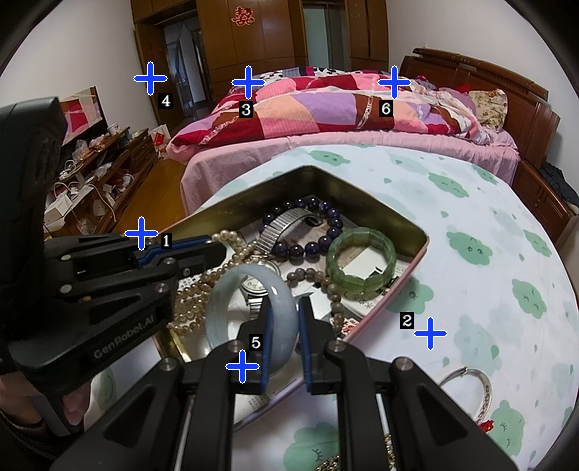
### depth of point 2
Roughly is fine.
5 in

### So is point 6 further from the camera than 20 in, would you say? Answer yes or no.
yes

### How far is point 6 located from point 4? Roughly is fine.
119 in

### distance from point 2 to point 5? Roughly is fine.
6 in

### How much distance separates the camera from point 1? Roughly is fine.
48 in

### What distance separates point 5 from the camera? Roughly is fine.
3 in

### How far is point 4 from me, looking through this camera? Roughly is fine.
78 in

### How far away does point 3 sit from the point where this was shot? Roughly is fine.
54 in

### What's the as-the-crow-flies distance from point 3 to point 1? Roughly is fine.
54 in

